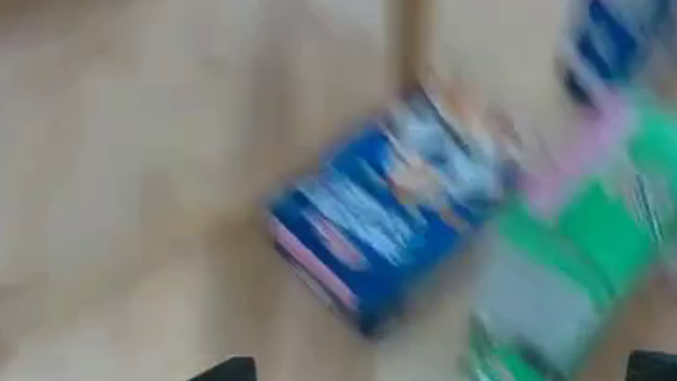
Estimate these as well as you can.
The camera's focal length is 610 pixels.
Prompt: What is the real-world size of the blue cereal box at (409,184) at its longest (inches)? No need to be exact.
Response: ~5 inches.

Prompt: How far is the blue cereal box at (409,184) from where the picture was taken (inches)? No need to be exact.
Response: ~11 inches.

